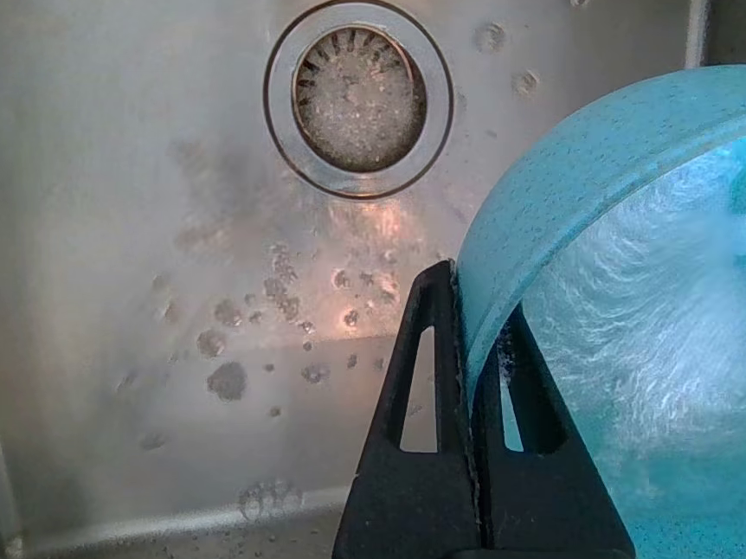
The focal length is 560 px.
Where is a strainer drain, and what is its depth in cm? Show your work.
Pixel: (359, 100)
Edges: (265, 99), (451, 99)
Apparent size = 451 - 265 = 186 px
True size ~ 11.6 cm
Depth = focal length * true size / apparent size = 560 * 11.6 / 186 = 34.9 cm
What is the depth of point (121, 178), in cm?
31.6
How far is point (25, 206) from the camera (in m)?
0.304
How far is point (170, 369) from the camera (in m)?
0.349
